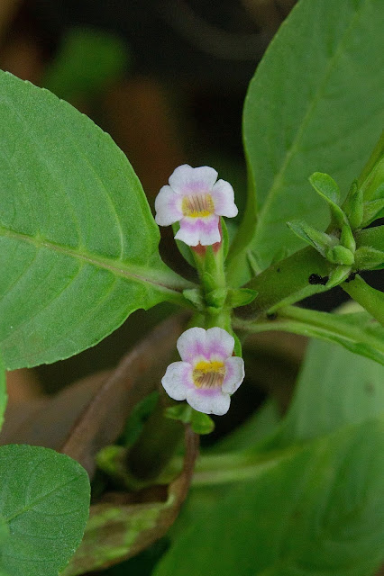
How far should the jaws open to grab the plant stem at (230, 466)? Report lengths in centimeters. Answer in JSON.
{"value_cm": 0.5}
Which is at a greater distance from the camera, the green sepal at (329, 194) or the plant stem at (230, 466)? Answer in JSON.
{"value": "plant stem"}
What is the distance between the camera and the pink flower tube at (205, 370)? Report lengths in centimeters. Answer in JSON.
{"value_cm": 11.4}
